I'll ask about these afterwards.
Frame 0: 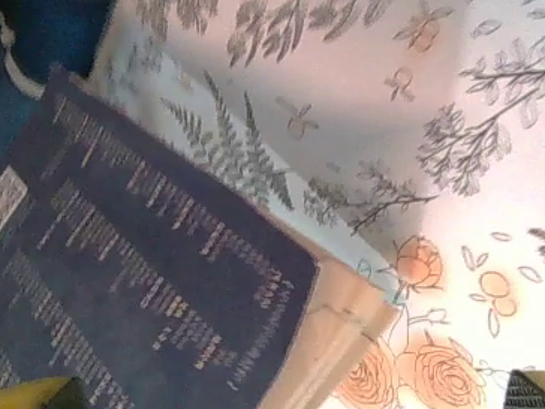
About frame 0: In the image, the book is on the left.
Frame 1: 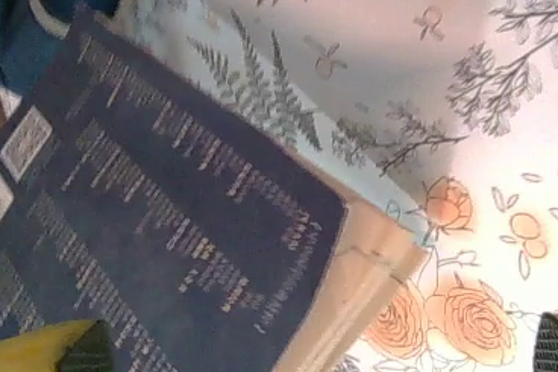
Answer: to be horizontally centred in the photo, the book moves right.
